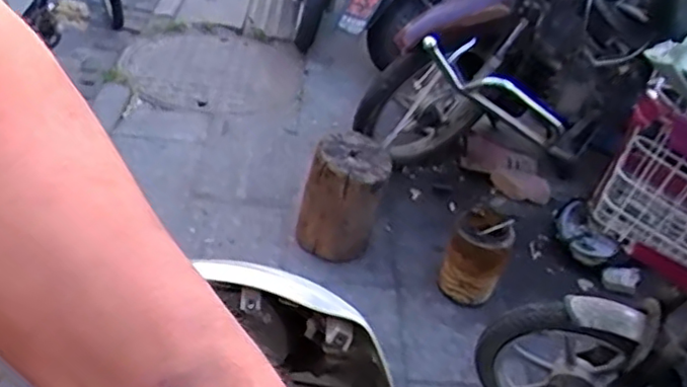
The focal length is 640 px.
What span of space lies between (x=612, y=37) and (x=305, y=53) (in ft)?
4.098

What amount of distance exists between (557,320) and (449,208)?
891 mm

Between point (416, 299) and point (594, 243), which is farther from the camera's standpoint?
point (594, 243)

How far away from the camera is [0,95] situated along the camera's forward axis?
0.250 metres

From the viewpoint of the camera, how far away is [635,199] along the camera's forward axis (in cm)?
110.9

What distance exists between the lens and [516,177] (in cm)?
226.6

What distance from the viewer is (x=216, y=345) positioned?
0.811ft

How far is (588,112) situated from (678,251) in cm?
118.3

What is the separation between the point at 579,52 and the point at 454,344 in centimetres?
97.8

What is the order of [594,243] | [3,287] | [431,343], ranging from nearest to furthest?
[3,287] < [431,343] < [594,243]

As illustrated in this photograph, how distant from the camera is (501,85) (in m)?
1.755

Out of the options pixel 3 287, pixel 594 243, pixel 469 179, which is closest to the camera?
pixel 3 287

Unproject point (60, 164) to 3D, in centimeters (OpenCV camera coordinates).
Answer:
(-11.1, -1.1, 25.1)

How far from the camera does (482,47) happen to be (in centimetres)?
201.5

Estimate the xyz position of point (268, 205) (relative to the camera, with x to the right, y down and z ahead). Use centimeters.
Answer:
(-23.6, 3.6, 200.4)

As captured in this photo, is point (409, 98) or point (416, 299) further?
point (409, 98)

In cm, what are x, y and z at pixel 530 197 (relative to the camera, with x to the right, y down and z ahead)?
(64.7, 1.2, 222.1)

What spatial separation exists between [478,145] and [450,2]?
0.605m

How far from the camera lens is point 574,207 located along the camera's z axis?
2.038 meters

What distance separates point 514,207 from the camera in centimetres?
210.9

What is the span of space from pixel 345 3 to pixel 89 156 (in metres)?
2.480

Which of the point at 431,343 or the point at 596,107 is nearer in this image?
the point at 431,343

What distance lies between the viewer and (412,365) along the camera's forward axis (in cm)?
153.1
